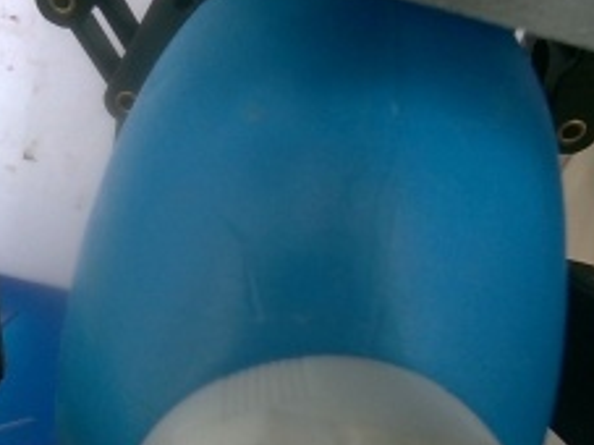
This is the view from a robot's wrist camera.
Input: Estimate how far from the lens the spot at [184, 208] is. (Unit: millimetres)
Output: 69 mm
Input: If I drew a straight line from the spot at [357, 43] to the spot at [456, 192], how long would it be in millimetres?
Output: 22 mm
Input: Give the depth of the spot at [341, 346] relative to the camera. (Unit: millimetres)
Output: 65 mm
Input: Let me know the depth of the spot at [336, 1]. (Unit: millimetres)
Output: 75 mm
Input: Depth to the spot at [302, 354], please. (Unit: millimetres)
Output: 64 mm
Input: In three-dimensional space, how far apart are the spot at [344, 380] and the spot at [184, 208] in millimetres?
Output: 27 mm
